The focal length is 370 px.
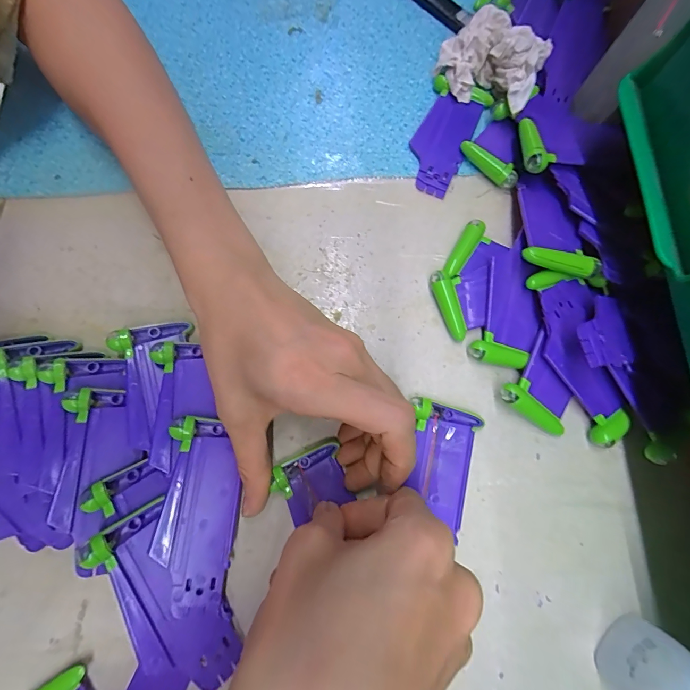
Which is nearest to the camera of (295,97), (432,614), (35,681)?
(432,614)

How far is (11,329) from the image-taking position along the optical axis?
0.22 m

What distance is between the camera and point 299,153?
246mm

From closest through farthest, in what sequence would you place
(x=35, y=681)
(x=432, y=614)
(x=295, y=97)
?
(x=432, y=614)
(x=35, y=681)
(x=295, y=97)

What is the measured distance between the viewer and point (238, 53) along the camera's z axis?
256mm

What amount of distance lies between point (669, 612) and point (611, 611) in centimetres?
3.1

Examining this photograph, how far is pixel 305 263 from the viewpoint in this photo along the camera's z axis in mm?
234

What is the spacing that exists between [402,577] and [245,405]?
0.10 metres

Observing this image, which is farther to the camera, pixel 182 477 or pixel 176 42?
pixel 176 42

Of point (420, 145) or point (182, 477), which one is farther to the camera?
point (420, 145)

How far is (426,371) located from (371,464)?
0.216ft

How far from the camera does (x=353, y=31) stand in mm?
260

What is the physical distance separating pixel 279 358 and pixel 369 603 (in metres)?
0.10

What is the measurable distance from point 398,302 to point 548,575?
0.17 metres

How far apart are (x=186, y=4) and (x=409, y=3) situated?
17.6 cm

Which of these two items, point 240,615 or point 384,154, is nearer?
point 240,615

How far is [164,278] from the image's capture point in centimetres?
23.1

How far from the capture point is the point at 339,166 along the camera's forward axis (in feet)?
0.81

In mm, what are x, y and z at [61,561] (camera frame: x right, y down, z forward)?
(-147, 111, 202)

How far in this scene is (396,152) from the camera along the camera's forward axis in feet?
0.81

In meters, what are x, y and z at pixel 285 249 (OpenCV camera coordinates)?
(-0.039, -0.064, 0.233)

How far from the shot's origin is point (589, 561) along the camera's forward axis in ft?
0.69

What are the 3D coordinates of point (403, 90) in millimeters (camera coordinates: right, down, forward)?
(43, -191, 256)
